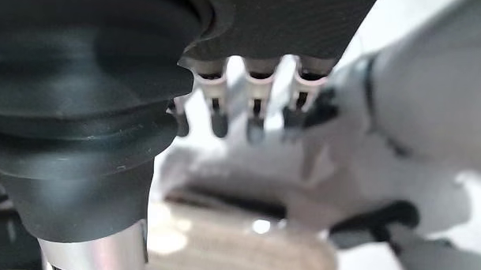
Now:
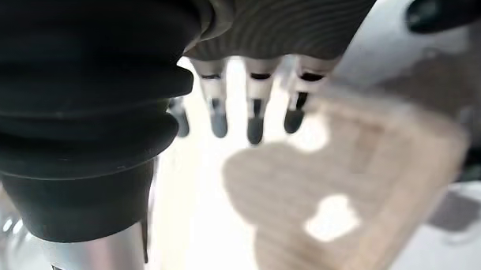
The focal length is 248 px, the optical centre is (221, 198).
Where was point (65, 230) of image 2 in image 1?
on the gripper
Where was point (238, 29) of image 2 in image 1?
on the gripper
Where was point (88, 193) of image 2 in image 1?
on the gripper
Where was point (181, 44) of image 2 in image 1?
on the gripper
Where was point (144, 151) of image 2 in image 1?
on the gripper
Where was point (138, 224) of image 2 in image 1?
on the gripper
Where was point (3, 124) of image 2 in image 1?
on the gripper
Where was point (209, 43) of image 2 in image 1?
on the gripper
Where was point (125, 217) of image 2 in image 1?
on the gripper
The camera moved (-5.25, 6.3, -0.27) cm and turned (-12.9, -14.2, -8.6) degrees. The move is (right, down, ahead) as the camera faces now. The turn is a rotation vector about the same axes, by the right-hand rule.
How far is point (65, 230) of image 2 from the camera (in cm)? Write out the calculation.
Match in image 1: it moves with the camera, so can't triangulate
Estimated depth ≈ 6.7 cm
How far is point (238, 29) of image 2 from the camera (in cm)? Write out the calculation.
Match in image 1: it moves with the camera, so can't triangulate
Estimated depth ≈ 8.3 cm
